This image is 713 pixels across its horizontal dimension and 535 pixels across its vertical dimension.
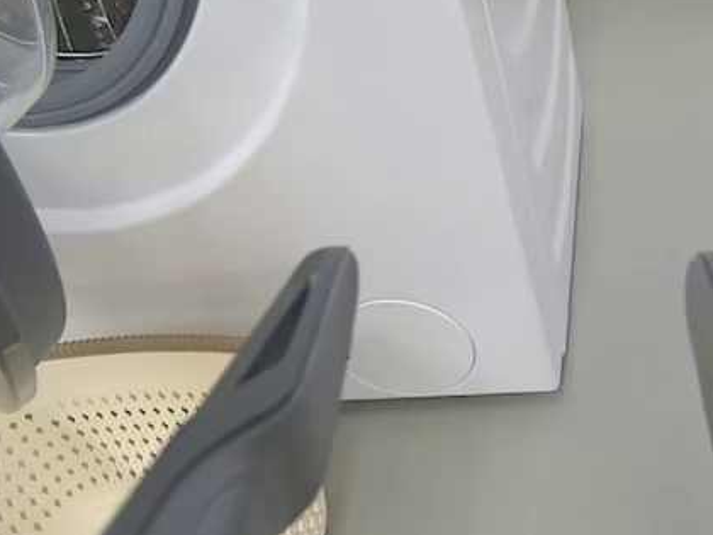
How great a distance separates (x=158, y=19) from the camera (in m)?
0.49

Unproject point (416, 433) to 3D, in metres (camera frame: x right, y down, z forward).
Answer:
(0.049, 0.125, 0.660)

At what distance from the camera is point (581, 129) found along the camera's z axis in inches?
34.06

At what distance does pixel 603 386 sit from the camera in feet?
2.06

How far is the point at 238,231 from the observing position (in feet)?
1.88

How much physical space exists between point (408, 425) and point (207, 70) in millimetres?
315

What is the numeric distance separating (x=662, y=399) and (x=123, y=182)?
40.7cm

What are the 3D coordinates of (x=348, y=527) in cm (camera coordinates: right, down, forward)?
(-0.1, 17.7, 61.8)

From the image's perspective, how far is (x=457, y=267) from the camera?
0.55 meters

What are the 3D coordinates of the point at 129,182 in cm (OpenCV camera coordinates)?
(-14.8, -5.8, 58.7)

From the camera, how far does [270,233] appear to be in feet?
1.87

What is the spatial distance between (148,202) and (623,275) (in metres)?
0.39

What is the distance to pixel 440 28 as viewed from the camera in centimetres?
43.0

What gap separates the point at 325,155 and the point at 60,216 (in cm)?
21.3

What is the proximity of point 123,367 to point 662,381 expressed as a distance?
392 mm

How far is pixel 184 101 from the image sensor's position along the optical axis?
53.2 centimetres

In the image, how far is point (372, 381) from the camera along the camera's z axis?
0.65 metres
